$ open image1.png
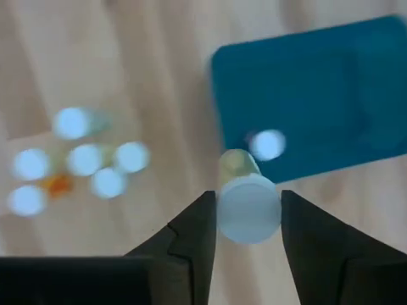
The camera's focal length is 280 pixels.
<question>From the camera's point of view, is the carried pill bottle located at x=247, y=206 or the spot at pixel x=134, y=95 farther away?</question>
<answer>Looks like the spot at pixel x=134, y=95.</answer>
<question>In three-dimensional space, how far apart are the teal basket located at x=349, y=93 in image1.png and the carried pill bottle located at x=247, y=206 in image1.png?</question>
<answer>That's roughly 0.262m.</answer>
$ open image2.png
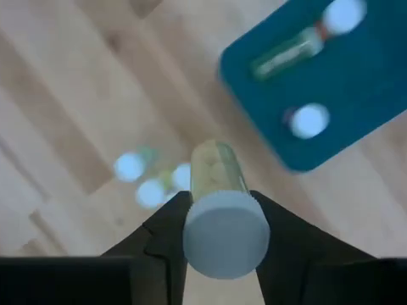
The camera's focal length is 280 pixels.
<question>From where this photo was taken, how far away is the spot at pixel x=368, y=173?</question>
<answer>The depth is 0.303m.</answer>
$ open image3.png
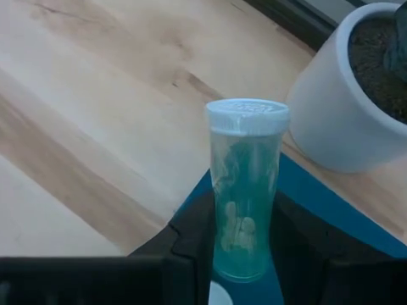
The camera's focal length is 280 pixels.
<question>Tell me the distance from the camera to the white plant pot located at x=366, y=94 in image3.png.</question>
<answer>Depth: 0.148m.</answer>
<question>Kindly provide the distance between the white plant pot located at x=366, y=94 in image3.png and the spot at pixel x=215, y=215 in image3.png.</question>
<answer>That's roughly 0.116m.</answer>
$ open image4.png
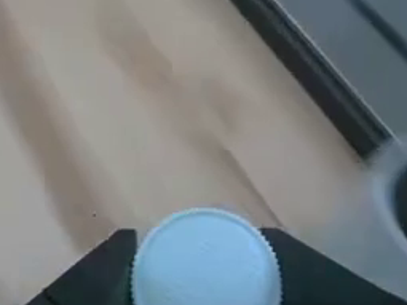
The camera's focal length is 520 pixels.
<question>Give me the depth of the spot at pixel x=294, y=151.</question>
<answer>Around 0.394m.</answer>
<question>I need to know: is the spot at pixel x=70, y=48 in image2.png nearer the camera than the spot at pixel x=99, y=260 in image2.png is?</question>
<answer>No.</answer>
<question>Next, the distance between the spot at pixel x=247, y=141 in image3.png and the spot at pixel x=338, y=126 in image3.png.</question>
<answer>Estimated: 0.105m.</answer>
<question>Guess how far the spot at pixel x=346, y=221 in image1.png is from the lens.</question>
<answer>Approximately 0.321m.</answer>
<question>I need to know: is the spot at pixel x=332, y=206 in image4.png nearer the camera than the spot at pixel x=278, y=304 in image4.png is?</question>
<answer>No.</answer>
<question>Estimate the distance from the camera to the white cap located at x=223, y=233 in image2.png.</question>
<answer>Around 0.077m.</answer>
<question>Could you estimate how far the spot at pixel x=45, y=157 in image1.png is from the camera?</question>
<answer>I'd say 0.242m.</answer>
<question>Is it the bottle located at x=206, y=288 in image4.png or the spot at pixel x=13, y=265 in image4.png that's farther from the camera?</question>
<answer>The spot at pixel x=13, y=265 in image4.png is the farther one.</answer>
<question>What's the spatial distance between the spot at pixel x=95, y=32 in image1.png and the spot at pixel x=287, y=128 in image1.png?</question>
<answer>I get 0.226m.</answer>
